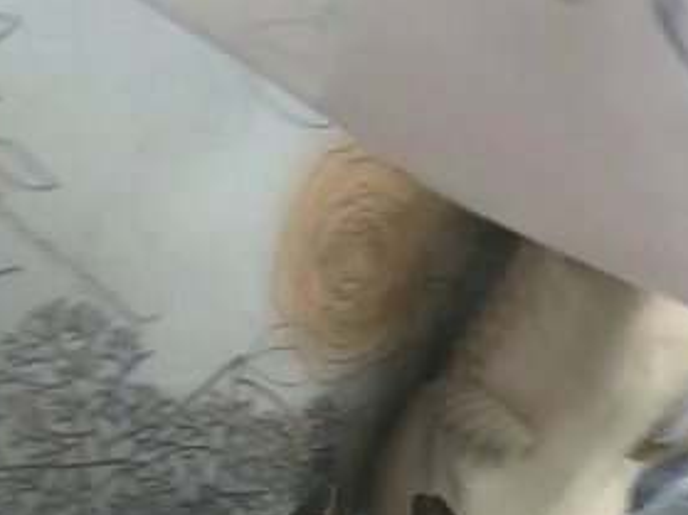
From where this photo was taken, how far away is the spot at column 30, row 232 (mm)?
115 mm
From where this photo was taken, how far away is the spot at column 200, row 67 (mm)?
129 mm
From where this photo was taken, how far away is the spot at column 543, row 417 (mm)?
152 mm
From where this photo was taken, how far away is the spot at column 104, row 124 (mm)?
120 mm
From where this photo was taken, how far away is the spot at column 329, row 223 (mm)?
154 mm
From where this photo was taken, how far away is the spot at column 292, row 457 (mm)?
160 mm
